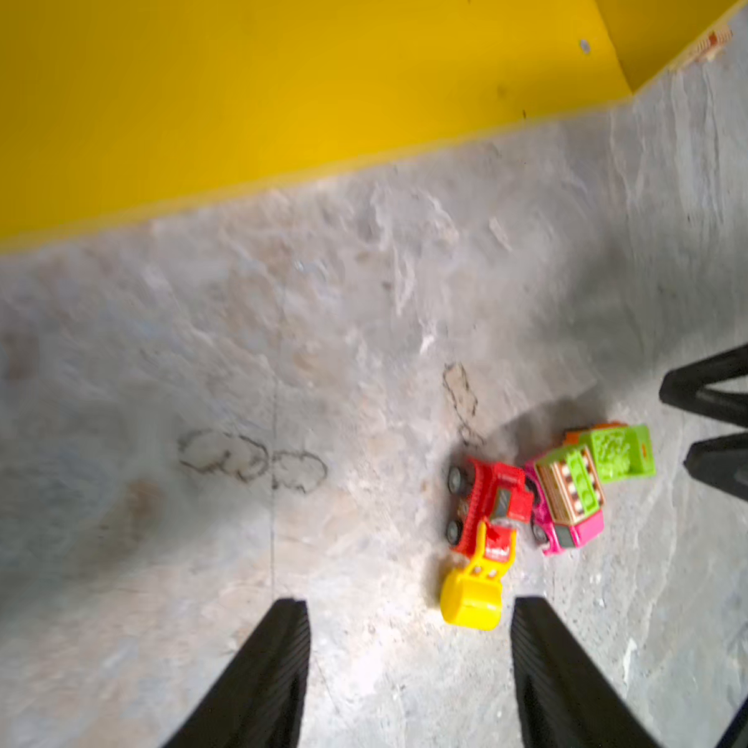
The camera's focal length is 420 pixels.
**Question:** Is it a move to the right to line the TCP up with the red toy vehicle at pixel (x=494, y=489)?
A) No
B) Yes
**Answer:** B

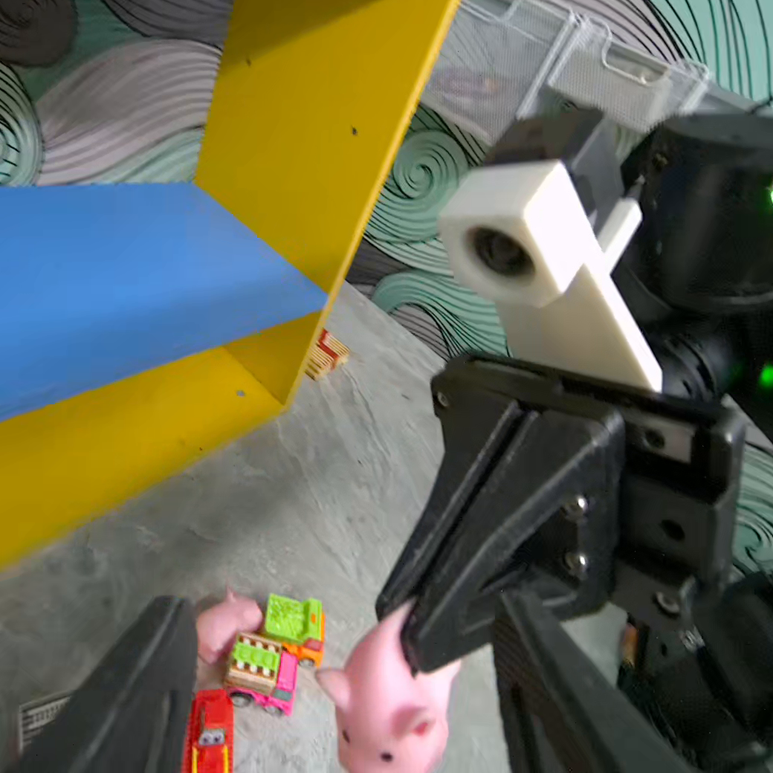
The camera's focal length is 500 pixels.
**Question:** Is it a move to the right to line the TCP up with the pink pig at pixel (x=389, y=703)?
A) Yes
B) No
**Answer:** A

